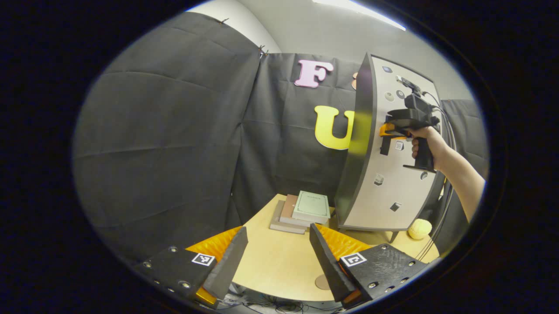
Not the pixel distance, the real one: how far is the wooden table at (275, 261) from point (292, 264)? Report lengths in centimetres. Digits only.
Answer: 6.6
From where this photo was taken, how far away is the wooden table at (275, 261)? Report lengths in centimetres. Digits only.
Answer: 38.9
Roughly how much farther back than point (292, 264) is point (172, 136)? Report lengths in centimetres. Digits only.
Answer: 13.4
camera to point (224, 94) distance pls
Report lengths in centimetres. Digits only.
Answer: 73.8
